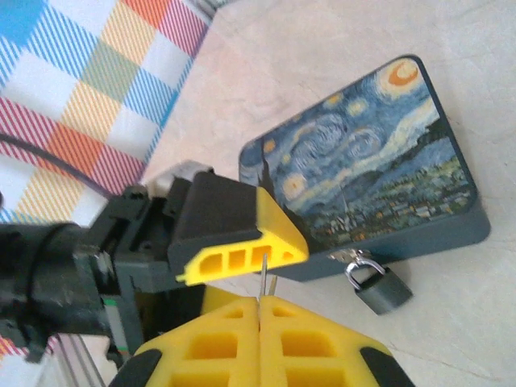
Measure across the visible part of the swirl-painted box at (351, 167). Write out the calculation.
Physical span: about 13.9 cm
Edge pixels: (324, 99), (389, 261)
Span in the image = sqrt((389 - 324)^2 + (261 - 99)^2) = 175 px
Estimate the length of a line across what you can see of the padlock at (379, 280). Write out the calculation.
Physical span: about 3.1 cm
Edge pixels: (361, 299), (390, 270)
Span in the image = sqrt((390 - 361)^2 + (299 - 270)^2) = 41 px
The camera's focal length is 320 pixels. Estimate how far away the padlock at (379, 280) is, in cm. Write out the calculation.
Distance from the camera = focal length * physical span / span in the image = 320 * 3.1 / 41 = 24.2 cm
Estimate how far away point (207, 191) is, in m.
0.153
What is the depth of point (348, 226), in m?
0.211
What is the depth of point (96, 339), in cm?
53.4
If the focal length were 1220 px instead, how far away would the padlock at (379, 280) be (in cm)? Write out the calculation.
Distance from the camera = focal length * physical span / span in the image = 1220 * 3.1 / 41 = 92.2 cm
